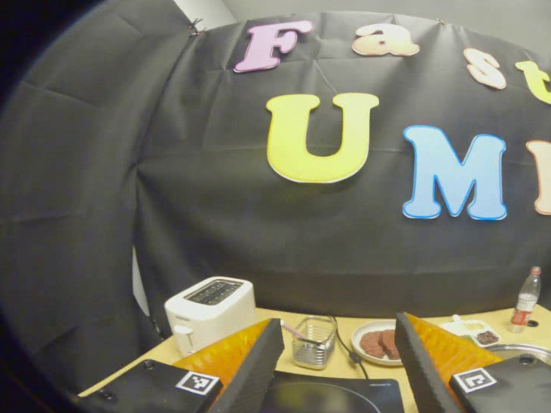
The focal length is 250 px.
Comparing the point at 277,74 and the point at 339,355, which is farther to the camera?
the point at 277,74

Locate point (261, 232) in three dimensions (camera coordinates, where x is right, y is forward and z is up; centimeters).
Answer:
(-4.3, 73.2, -8.9)

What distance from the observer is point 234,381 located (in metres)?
0.08

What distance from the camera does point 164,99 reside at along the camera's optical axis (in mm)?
875

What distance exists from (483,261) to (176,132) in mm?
1194

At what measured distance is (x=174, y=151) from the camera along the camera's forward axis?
82.9 cm

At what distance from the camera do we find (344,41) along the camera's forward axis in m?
0.74

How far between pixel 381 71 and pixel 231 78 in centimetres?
57.6

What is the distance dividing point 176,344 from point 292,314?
1.235ft

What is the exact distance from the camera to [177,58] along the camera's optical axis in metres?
0.93

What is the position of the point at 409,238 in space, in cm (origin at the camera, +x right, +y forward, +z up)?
(38.5, 61.4, -10.6)

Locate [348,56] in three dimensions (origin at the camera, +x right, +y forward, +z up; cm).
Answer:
(23.2, 72.1, 65.1)

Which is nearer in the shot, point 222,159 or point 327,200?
point 327,200

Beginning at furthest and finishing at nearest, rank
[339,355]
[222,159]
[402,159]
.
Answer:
[222,159], [402,159], [339,355]

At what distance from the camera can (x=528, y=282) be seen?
345mm

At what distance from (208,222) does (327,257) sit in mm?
402

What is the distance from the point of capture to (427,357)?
0.07 meters

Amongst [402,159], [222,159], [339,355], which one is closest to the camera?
[339,355]

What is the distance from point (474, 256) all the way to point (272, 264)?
2.112 ft

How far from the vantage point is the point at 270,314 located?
689 millimetres

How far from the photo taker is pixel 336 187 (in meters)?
0.67

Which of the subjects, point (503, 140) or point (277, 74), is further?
point (277, 74)

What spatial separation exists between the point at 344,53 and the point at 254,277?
38.60 inches
